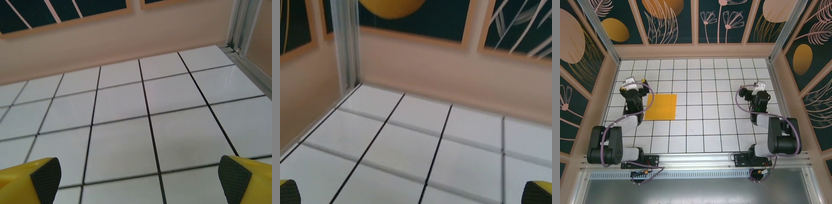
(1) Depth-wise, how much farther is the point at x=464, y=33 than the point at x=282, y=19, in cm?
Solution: 9.5 centimeters
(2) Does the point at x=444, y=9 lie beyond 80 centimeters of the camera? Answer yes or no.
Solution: no
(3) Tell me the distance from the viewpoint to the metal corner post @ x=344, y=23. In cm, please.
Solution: 45.8 centimeters
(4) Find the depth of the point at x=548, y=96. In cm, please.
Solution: 44.4 centimeters
